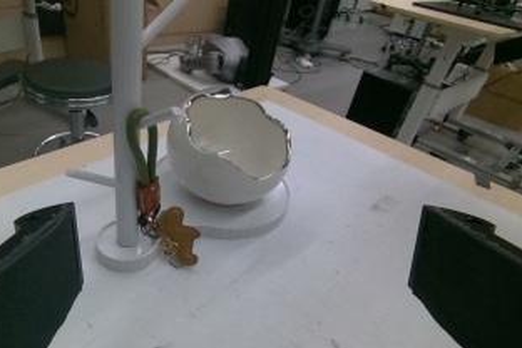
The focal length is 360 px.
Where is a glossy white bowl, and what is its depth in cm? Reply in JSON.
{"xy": [228, 139], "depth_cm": 43.3}
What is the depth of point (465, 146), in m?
2.258
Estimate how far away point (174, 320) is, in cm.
30.1
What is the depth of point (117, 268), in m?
0.331
